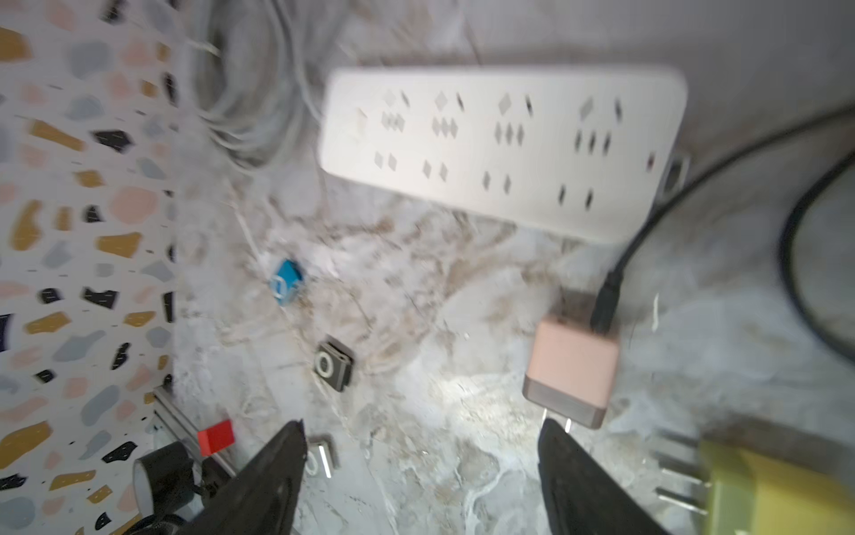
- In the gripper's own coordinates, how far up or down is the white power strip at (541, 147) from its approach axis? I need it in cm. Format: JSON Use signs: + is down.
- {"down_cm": -6.9}
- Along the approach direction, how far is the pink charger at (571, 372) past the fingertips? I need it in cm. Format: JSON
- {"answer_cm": 5.4}
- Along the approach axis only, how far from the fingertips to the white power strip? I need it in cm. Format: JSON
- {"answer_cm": 10.9}
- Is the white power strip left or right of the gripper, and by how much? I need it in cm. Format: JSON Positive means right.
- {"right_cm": 6.4}
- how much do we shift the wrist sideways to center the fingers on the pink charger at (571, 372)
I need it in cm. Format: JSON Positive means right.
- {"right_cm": 7.7}
